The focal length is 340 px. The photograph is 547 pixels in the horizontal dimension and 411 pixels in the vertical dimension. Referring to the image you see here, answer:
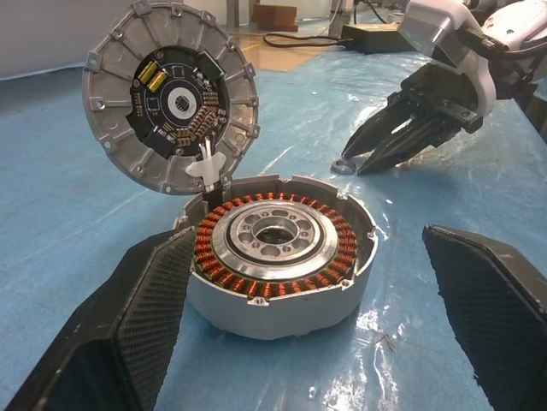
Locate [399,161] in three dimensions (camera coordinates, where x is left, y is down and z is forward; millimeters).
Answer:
(-104, -38, 276)

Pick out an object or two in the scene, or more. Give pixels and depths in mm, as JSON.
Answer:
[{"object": "motor housing", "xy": [278, 260], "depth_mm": 146}]

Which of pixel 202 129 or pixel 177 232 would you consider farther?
pixel 202 129

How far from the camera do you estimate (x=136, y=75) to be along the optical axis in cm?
15.3

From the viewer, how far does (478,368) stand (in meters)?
0.07

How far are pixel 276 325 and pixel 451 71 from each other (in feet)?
0.79

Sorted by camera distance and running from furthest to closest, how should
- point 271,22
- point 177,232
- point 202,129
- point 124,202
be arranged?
1. point 271,22
2. point 124,202
3. point 202,129
4. point 177,232

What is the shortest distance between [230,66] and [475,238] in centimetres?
15.2

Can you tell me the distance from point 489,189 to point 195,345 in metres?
0.26

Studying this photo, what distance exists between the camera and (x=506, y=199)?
0.862 ft

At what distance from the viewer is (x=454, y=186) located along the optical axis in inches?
10.83

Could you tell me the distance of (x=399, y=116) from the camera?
28.5 cm

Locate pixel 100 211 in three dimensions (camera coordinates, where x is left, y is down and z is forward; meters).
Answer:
(0.117, 0.003, 0.224)

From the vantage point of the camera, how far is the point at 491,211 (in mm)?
247

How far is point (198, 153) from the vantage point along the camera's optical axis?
180 mm

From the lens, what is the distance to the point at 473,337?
77mm

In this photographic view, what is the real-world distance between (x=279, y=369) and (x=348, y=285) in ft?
0.15

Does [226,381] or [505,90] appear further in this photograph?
[505,90]
